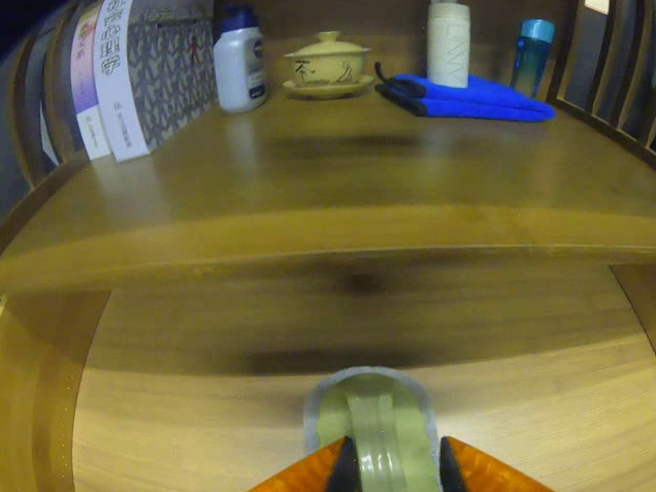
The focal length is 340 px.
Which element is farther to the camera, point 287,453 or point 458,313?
point 458,313

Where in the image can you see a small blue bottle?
[531, 55]

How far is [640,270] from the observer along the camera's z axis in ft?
0.645

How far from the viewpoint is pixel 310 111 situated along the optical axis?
0.263 metres

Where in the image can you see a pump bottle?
(449,33)

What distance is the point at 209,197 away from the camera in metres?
0.162

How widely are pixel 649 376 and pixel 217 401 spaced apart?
317 mm

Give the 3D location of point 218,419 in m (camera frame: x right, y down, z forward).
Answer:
(-0.075, 0.118, 0.178)

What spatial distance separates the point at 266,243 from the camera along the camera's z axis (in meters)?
0.127

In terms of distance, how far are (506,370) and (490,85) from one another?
0.318 meters

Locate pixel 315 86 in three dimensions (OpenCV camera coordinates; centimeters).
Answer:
(-2.0, -16.9, 27.7)

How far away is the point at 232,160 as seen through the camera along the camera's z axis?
195mm

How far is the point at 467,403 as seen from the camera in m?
0.166

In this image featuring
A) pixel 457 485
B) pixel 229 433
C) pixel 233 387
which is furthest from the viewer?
pixel 233 387

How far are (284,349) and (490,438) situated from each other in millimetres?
147

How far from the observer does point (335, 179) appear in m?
0.161

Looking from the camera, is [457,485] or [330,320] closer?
[457,485]

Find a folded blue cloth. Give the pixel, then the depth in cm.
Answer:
(473, 96), 23.8 cm

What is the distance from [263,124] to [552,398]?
11.95 inches

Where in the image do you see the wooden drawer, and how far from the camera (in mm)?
(582, 416), 141 mm

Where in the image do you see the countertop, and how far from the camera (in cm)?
(366,188), 15.3 cm

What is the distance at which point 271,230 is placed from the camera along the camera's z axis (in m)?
0.134

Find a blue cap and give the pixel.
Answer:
(239, 19)
